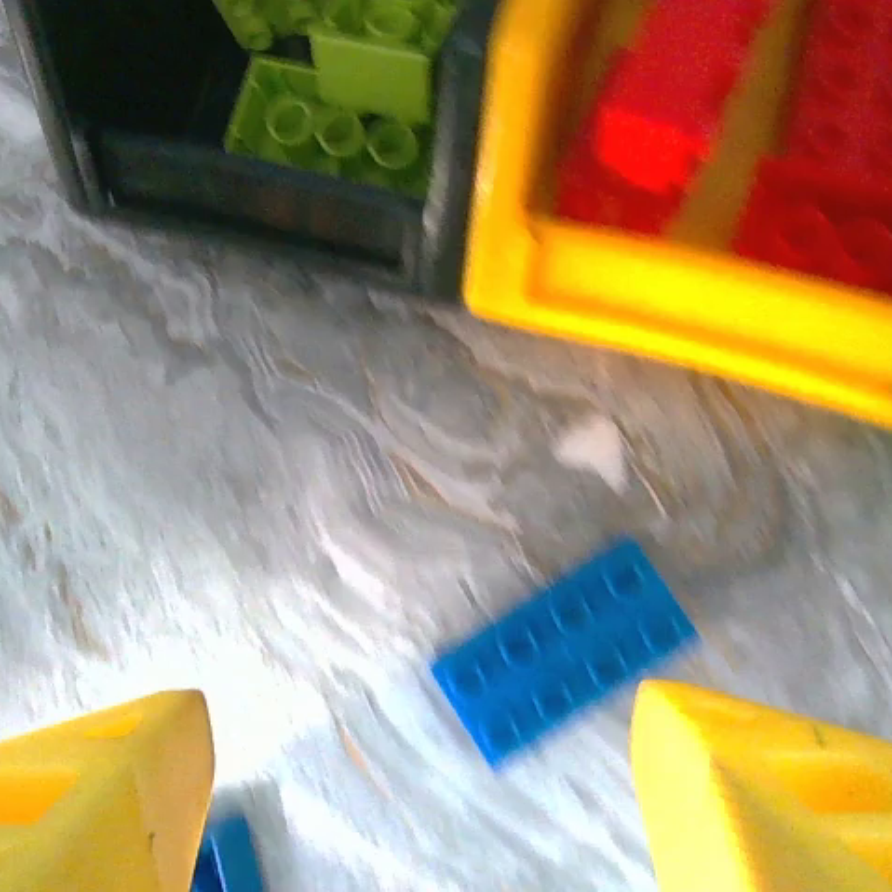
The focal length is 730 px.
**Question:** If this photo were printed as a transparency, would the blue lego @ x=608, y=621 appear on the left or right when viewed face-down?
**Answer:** left

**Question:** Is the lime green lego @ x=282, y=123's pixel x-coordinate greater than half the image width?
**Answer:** no

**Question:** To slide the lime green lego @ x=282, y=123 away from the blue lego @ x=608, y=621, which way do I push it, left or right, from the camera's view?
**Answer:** left

